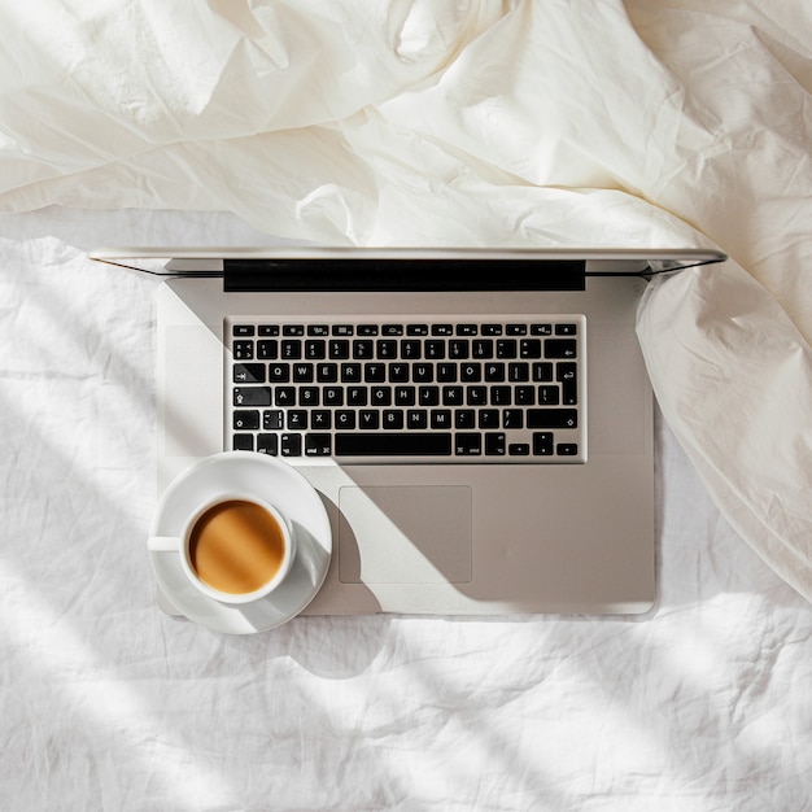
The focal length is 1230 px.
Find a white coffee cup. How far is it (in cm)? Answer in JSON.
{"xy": [234, 548], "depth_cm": 91.0}
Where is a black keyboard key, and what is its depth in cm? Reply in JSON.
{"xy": [393, 444], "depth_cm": 94.1}
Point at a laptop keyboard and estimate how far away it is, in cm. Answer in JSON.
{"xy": [407, 388], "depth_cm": 94.0}
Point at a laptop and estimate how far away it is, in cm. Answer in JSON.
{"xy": [431, 414], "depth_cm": 94.1}
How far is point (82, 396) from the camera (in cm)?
97.1
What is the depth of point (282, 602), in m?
0.93
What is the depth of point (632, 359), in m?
0.94
